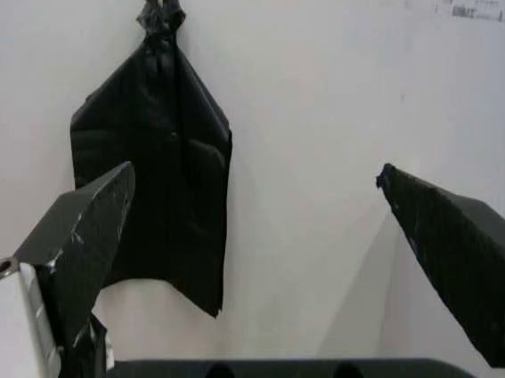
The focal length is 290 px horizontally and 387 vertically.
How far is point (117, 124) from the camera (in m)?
0.510
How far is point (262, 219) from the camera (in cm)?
57.6
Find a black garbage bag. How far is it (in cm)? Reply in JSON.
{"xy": [153, 117], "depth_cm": 51.8}
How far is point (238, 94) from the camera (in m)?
0.537
